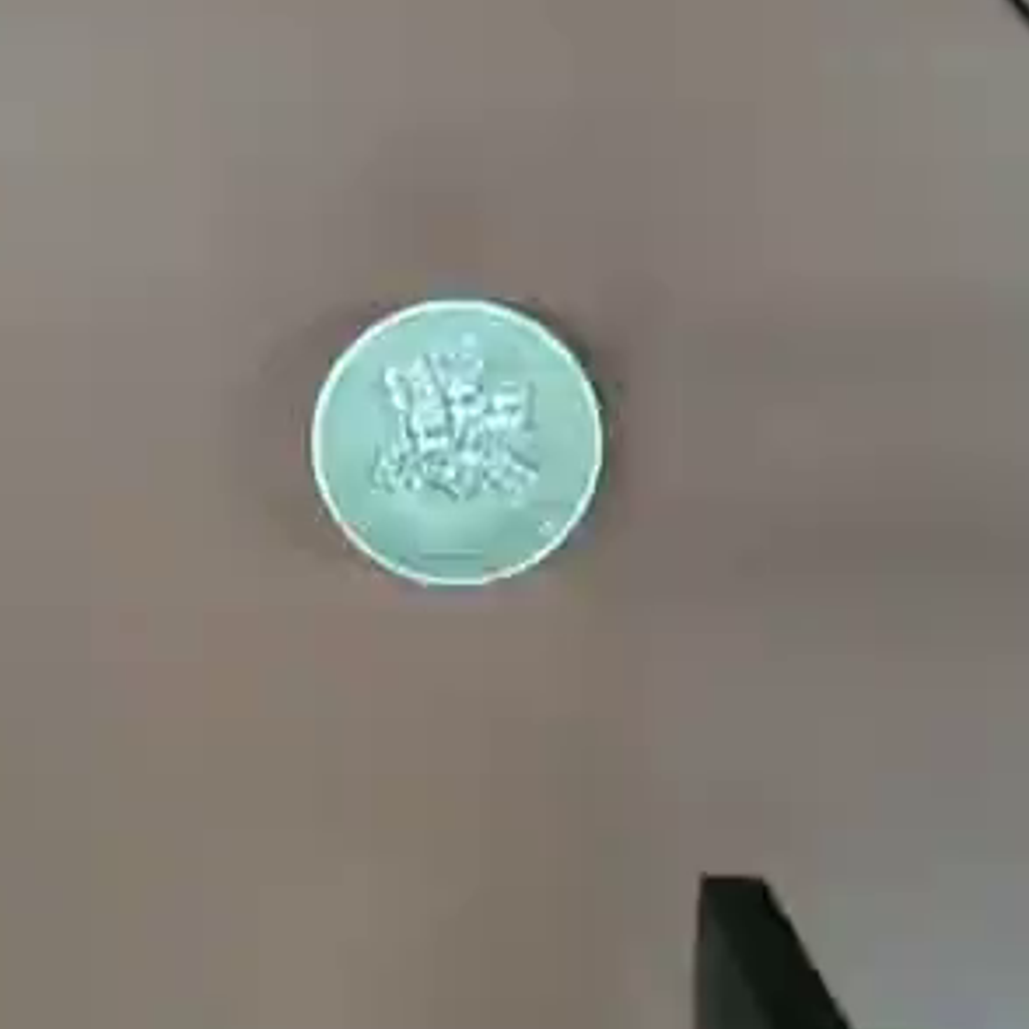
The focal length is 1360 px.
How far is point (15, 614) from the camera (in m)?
0.64
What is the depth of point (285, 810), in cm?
65.3
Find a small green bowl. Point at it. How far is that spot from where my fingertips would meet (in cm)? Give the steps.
Where the fingertips would meet: pixel (305, 897), depth ≈ 15.6 cm
Small green bowl: pixel (456, 446), depth ≈ 59.4 cm
Forward = object depth − fingertip depth = 59.4 − 15.6 = 43.8 cm
Right of the fingertips ≈ 4.3 cm
Down from the fingertips ≈ -5.5 cm
Straight-line distance = √(forward² + right² + down²) = √(43.8² + 4.3² + (-5.5)²) = 44.4 cm
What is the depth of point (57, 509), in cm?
63.2
